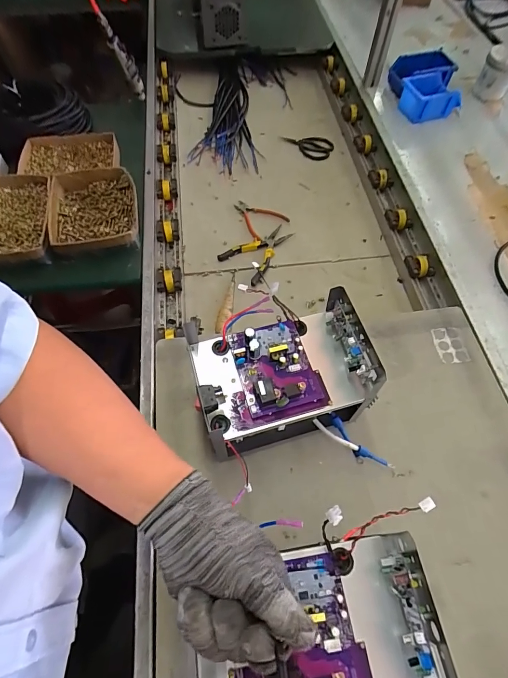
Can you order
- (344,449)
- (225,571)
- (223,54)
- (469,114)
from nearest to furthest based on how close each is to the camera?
(225,571)
(344,449)
(469,114)
(223,54)

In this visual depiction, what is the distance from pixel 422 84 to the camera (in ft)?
3.561

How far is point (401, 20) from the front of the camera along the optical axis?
4.940 ft

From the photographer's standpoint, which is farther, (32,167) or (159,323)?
(32,167)

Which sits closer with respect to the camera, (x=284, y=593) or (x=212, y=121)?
(x=284, y=593)

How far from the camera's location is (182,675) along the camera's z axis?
453mm

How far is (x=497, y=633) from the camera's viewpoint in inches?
18.89

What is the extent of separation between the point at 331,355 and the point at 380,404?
0.495 ft

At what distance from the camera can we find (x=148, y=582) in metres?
0.490

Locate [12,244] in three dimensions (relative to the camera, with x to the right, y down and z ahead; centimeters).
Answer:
(-47.6, -18.7, 72.1)

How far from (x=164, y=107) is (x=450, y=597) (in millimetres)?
1376

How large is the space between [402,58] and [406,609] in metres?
1.382

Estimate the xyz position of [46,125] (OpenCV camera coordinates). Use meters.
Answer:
(-0.501, -0.515, 0.883)

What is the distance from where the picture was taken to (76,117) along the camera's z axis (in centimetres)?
92.7

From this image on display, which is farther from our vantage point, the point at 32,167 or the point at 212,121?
the point at 212,121

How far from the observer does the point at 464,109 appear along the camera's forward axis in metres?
1.143

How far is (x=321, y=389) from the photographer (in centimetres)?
49.4

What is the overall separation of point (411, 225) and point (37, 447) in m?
0.891

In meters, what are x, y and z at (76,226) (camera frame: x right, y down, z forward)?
(-0.379, -0.239, 0.782)

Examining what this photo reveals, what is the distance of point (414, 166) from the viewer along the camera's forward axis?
0.959 meters

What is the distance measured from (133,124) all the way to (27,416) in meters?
1.072

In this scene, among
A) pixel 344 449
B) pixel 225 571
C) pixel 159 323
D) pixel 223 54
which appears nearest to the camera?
pixel 225 571

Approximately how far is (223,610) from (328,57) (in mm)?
1675
